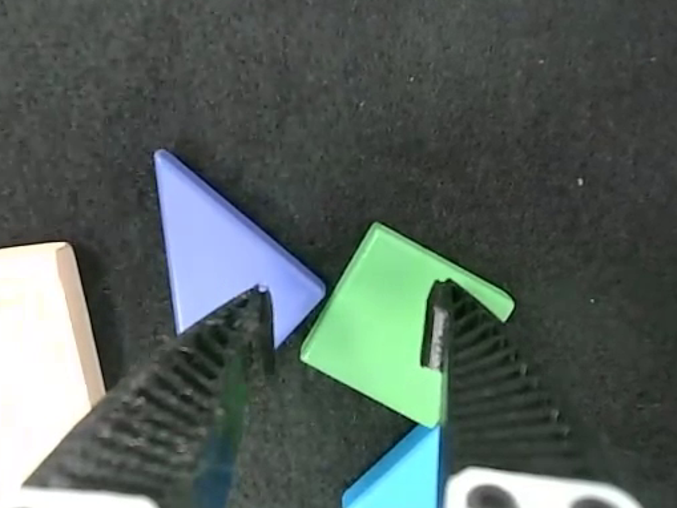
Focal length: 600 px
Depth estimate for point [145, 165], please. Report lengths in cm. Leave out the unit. 13.5
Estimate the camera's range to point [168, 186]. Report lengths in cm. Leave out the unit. 12.7
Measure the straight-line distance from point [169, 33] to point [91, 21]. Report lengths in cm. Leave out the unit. 1.7
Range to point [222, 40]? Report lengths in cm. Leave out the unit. 12.8
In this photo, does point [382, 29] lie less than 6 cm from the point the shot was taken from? nope
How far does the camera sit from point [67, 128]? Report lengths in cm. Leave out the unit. 13.3
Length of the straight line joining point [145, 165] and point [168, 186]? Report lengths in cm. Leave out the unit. 1.3
